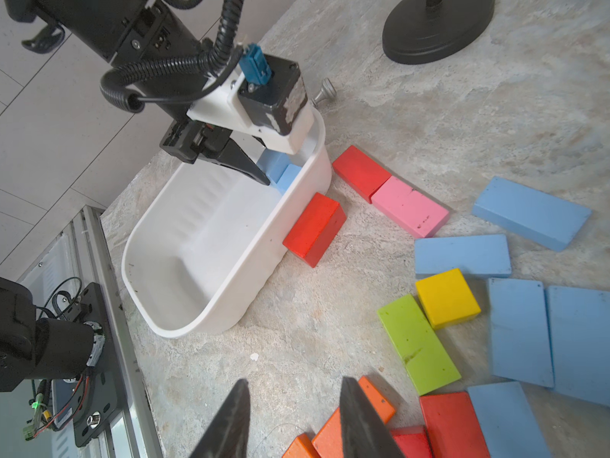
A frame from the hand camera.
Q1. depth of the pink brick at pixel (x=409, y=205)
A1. About 0.232 m from the camera.

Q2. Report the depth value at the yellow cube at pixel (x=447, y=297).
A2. The depth is 0.178 m.

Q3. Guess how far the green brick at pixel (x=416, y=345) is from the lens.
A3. I'd estimate 0.184 m.

